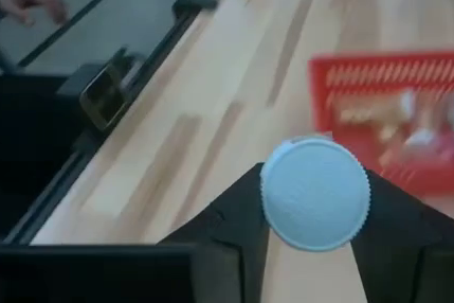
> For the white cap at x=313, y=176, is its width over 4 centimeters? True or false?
false
